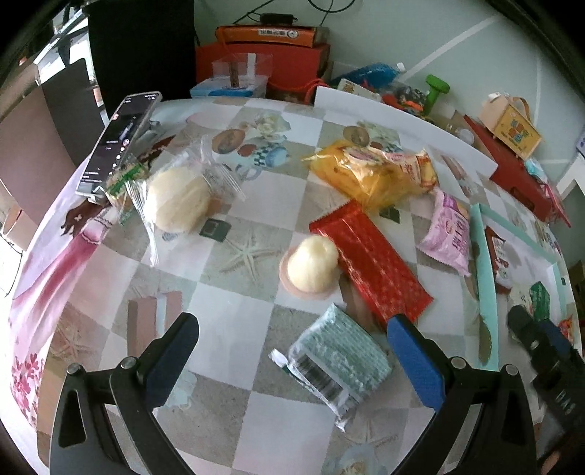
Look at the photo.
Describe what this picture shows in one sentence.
A black robot gripper is held over a table with a starfish and shell patterned cover, where several wrapped snacks are scattered and a pale green tray sits at the right.
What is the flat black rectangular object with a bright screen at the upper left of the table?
A smartphone
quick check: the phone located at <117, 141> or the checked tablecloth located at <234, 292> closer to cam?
The checked tablecloth
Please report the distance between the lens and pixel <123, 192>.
168 mm
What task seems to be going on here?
The robot seems to be picking up snacks from the table, perhaps to put them in the tray.
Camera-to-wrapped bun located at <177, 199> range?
152 mm
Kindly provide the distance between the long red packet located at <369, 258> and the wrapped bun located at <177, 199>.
159 mm
